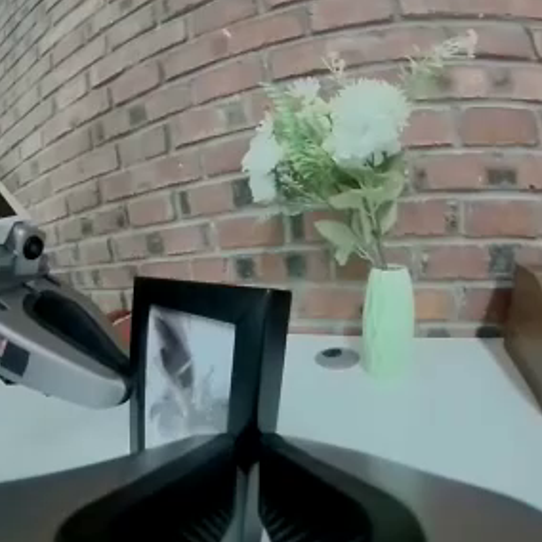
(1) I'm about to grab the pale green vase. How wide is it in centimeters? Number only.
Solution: 5.2
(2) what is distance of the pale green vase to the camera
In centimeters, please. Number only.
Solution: 27.2
